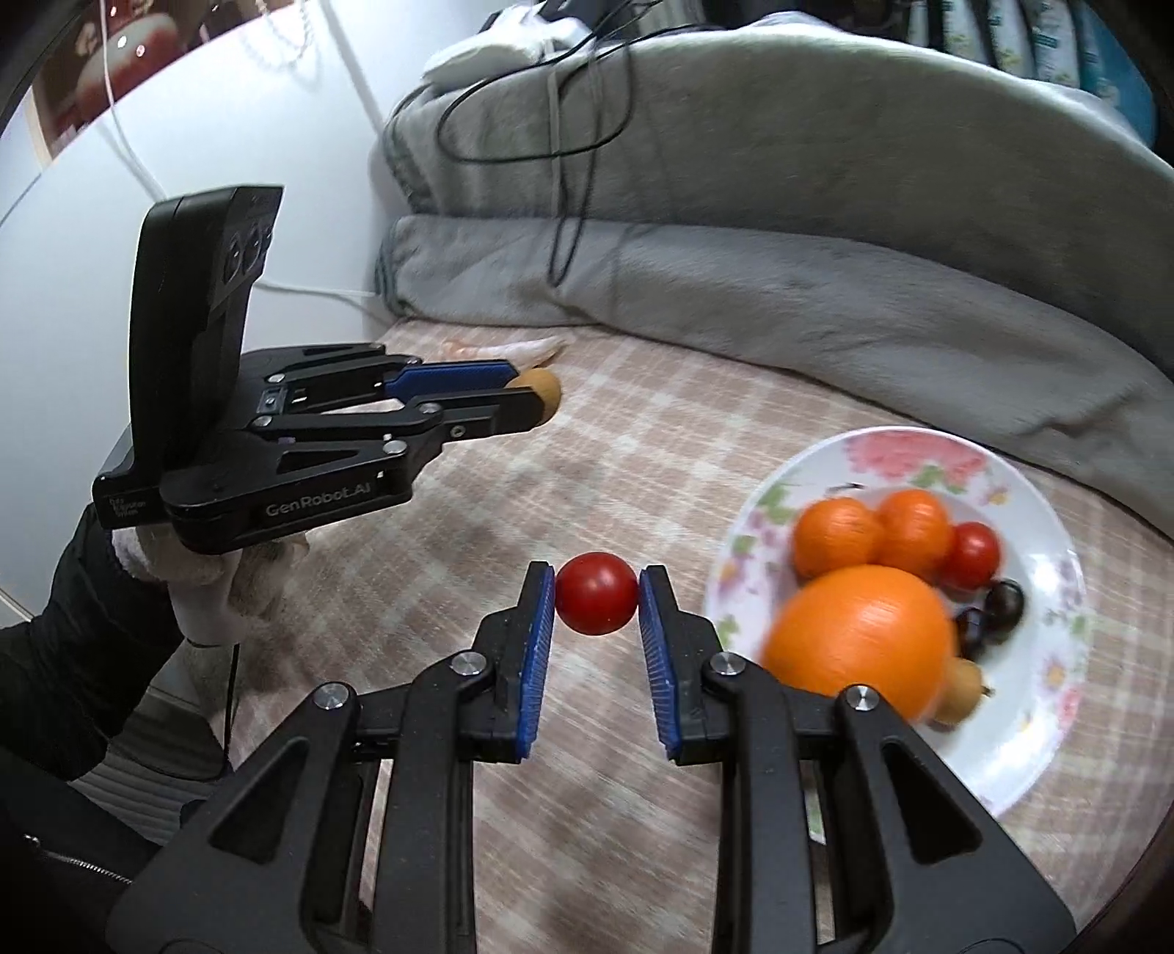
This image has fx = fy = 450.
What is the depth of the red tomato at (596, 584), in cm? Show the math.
Physical span ≈ 2.4 cm
Edges: (596, 552), (596, 635)
Apparent span = 635 − 552 = 83 px
Depth = focal length × physical span ÷ apparent span = 450 × 2.4 ÷ 83 = 13.0 cm
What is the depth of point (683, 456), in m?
0.241
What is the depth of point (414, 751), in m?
0.054
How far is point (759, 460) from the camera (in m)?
0.226
